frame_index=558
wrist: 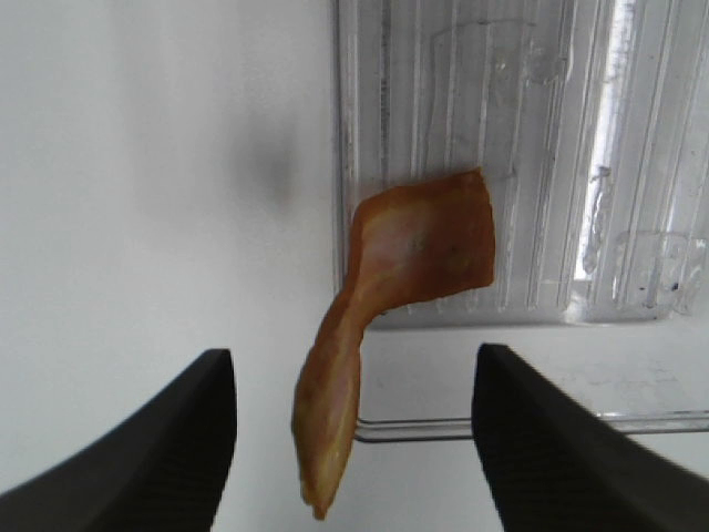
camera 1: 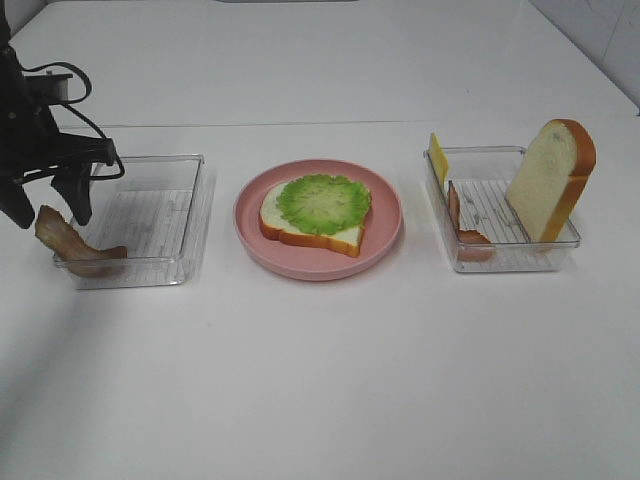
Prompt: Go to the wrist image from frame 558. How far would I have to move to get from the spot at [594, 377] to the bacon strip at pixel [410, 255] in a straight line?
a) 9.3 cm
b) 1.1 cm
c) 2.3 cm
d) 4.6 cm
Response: a)

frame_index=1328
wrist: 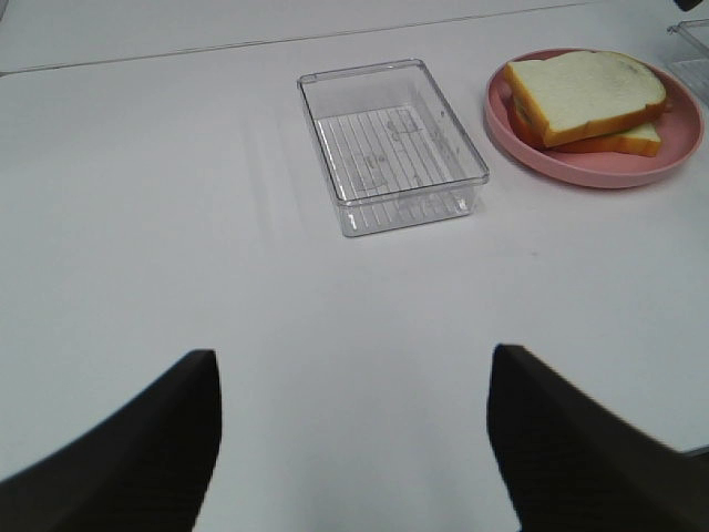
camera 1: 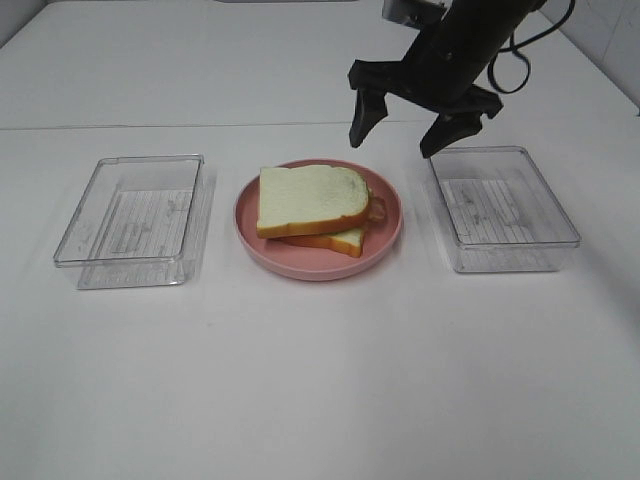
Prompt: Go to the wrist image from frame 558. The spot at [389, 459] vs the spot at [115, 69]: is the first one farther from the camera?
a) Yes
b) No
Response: a)

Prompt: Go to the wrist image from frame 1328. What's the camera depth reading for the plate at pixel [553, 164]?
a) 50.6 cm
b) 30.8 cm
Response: a)

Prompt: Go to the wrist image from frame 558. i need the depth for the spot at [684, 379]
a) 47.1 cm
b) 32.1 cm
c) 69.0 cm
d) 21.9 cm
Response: d)

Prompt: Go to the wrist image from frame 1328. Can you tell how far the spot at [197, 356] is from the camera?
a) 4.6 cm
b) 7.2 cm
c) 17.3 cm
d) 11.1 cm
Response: d)

